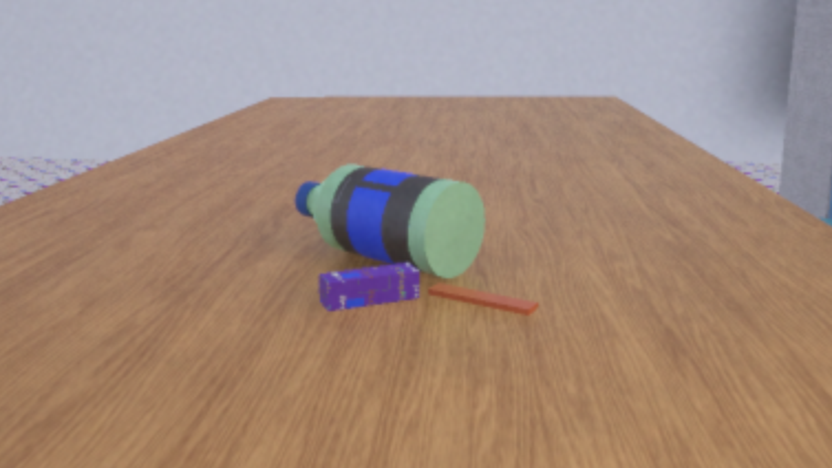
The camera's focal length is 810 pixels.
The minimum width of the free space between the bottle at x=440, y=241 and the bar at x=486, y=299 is 1.0 centimetres.
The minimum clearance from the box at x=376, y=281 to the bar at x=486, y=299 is 0.9 centimetres.
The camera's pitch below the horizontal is 15°.
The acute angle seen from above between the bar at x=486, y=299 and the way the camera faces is 57°.
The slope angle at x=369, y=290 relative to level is 89°.
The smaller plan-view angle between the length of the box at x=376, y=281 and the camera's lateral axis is 22°.
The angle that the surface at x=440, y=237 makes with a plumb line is 0°.
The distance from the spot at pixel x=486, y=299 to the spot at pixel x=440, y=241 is 6.0 centimetres.
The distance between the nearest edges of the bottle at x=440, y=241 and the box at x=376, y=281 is 1.2 centimetres.
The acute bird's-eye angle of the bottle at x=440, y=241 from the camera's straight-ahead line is 49°.
